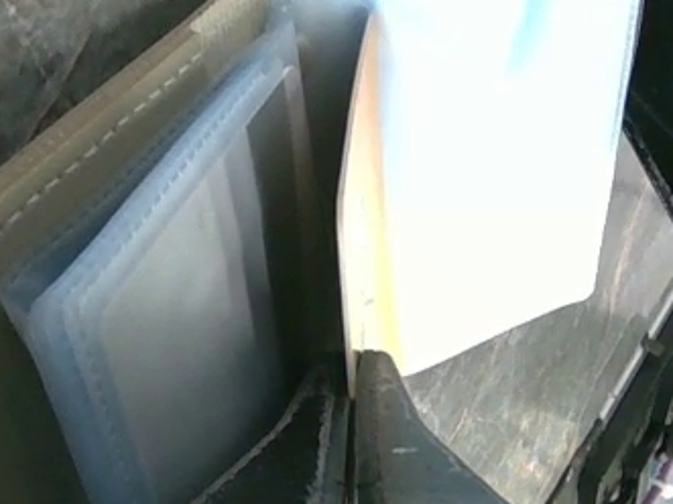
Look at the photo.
> What is the true 3D distance from pixel 212,149 to pixel 133,240?
0.019 m
> Estimate the camera's range to pixel 417,175.
0.165 m
> Work out how far pixel 405,431 is from the camera's viewpoint.
0.103 m
